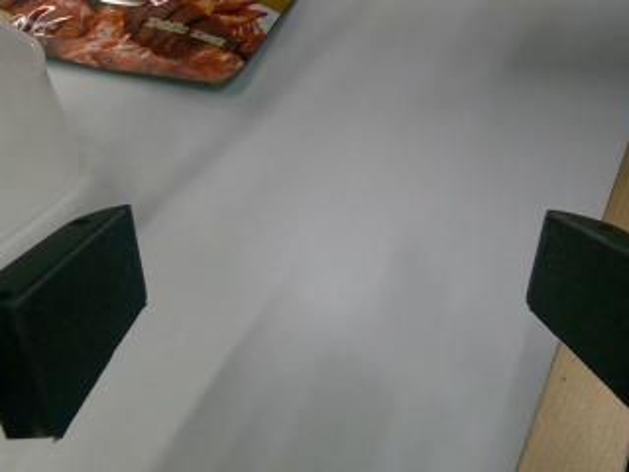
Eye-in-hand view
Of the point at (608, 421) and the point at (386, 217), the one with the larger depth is the point at (386, 217).
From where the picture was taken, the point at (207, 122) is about 193 millimeters away.
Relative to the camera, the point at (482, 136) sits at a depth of 192 millimeters.
